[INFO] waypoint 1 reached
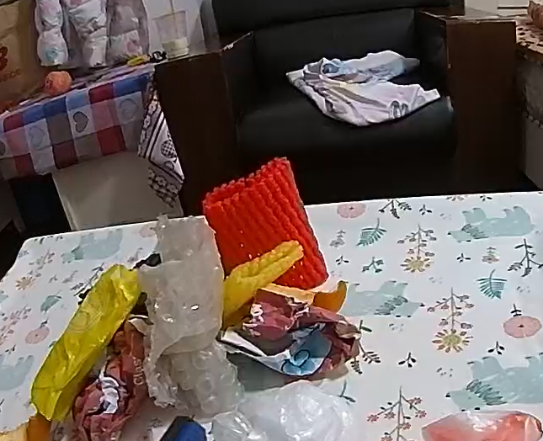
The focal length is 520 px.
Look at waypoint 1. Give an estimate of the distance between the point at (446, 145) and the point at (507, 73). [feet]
0.8 feet

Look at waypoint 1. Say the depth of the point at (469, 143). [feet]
4.1 feet

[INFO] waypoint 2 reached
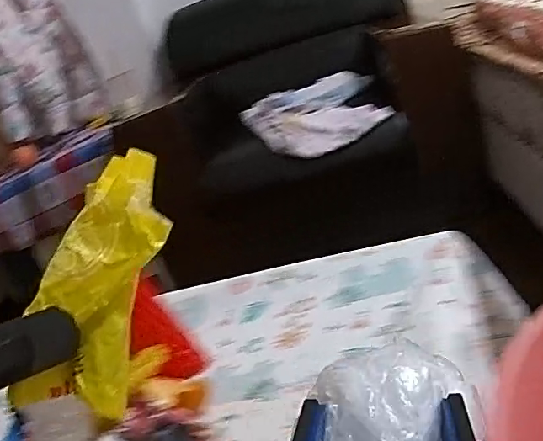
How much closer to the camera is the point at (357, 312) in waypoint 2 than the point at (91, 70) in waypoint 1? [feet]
4.3 feet

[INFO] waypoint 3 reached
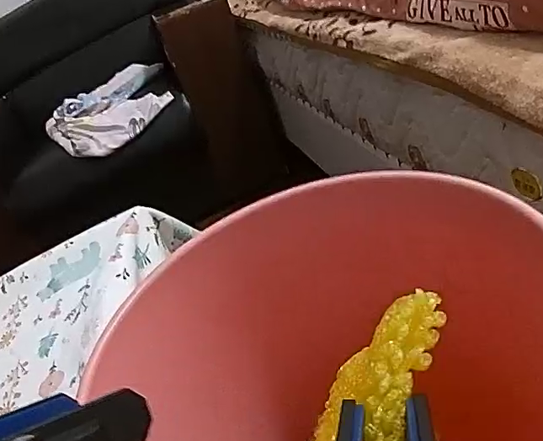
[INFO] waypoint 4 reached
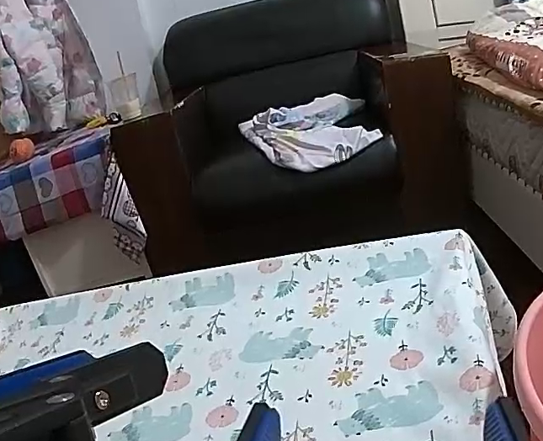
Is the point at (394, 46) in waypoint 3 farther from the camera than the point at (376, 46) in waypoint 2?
no

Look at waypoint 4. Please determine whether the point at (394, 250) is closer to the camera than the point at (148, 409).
no

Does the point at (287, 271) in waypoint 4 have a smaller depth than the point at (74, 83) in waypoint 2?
yes

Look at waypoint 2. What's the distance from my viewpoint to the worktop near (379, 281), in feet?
1.2 feet

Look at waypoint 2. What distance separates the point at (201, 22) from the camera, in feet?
5.6 feet

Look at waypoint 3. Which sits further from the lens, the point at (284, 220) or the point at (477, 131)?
the point at (477, 131)

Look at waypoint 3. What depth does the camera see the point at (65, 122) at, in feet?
4.2 feet

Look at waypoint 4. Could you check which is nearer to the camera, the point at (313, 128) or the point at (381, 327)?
the point at (381, 327)

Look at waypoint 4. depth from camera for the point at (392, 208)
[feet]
4.4 feet

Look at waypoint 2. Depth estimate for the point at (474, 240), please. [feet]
4.1 feet

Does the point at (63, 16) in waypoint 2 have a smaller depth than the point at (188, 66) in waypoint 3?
no

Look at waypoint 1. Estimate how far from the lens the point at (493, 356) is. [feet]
0.8 feet

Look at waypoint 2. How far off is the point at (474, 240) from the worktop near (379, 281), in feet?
3.2 feet

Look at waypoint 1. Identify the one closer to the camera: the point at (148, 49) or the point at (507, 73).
the point at (507, 73)

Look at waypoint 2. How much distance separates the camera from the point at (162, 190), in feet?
4.3 feet

